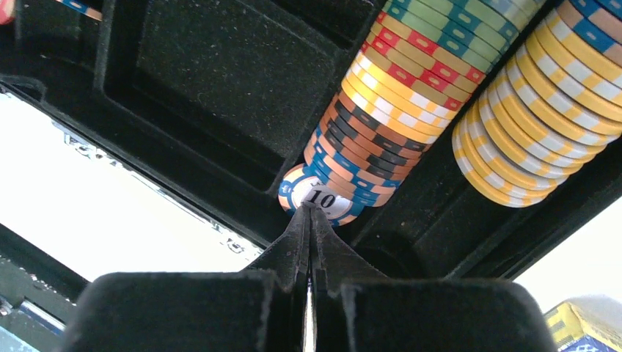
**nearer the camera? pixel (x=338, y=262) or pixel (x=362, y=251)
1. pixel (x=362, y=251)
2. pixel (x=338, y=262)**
2.

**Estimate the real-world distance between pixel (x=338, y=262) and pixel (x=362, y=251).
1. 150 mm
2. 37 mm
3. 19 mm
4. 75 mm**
4.

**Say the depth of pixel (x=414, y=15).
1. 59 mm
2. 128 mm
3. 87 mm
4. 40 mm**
3.

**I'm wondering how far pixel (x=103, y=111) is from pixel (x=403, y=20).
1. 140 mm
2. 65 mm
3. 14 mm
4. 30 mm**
1.

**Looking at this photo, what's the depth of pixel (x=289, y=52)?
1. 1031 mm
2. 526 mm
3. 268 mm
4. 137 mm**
4.

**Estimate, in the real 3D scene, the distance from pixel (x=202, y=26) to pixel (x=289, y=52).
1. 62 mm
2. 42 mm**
2.

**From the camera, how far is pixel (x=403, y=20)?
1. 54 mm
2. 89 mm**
2.

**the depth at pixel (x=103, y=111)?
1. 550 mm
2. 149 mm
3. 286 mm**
2.

